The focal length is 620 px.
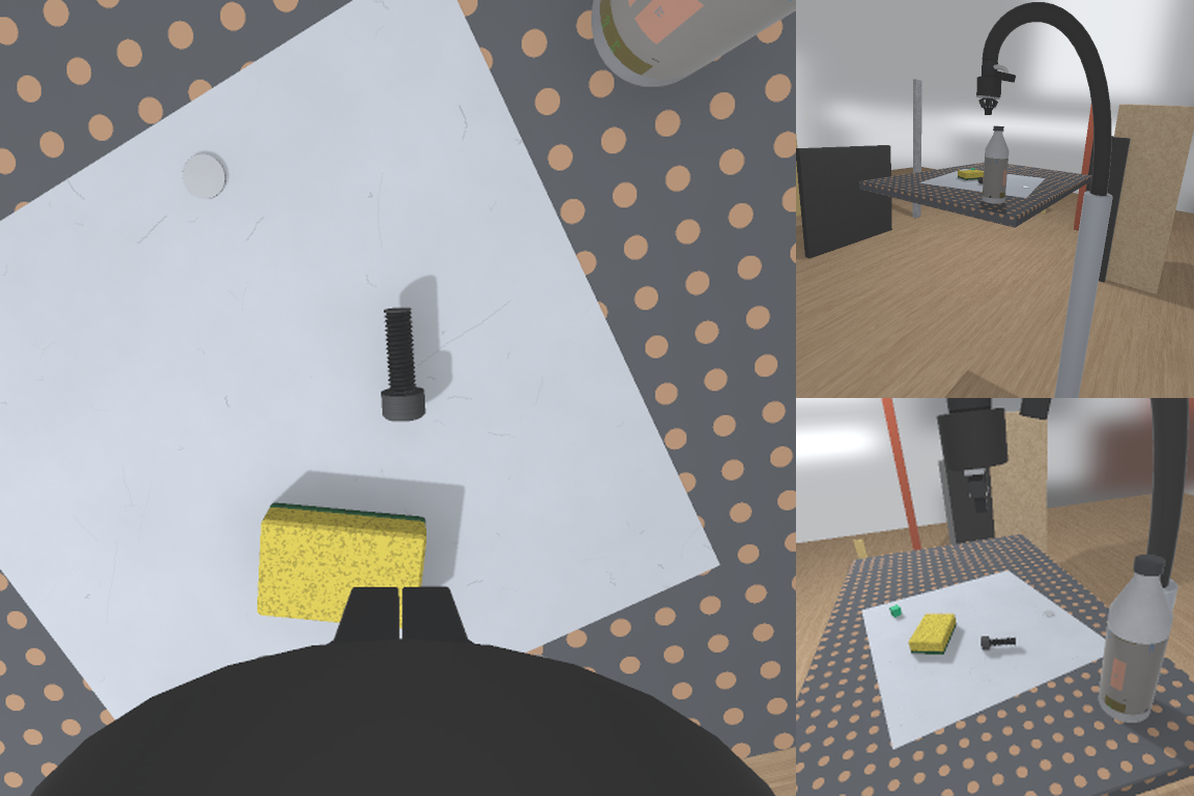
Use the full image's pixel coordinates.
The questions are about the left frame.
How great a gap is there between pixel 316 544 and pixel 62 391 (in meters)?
0.177

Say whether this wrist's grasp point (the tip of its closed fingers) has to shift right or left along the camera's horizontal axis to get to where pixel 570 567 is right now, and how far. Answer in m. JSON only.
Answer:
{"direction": "right", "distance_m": 0.108}

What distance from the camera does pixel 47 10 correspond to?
1.045 feet

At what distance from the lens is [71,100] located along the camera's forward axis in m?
0.329

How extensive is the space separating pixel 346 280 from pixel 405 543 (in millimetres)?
155

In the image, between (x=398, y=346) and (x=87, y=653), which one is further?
(x=87, y=653)

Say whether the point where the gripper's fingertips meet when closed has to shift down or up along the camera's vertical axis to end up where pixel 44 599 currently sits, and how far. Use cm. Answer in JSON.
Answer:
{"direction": "down", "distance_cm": 8.7}

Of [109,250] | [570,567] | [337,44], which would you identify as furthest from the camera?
[570,567]

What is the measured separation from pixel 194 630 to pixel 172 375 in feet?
0.559

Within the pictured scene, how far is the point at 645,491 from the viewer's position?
0.375m

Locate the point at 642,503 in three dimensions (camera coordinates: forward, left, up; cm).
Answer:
(37.8, -15.0, -6.5)

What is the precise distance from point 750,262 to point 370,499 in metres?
0.257

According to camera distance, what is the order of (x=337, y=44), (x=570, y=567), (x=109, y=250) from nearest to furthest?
(x=337, y=44) → (x=109, y=250) → (x=570, y=567)

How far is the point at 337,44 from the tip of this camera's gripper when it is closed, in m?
0.304

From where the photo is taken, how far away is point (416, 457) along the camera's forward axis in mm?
373

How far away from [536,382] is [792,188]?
170 mm

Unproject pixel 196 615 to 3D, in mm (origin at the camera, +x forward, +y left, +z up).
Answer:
(401, 131, -141)

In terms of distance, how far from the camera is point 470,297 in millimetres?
350

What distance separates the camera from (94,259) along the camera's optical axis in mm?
348

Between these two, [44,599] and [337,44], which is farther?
[44,599]

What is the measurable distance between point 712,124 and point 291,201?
22.9cm

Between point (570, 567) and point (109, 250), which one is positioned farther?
point (570, 567)

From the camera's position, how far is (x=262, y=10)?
31.7 centimetres

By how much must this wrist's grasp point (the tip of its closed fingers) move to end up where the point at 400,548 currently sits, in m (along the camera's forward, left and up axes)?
(0.237, -0.001, -0.043)

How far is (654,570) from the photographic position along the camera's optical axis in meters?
0.388

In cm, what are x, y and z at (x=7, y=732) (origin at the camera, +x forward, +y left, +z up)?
(42.6, 27.0, -23.2)

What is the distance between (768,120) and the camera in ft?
1.067
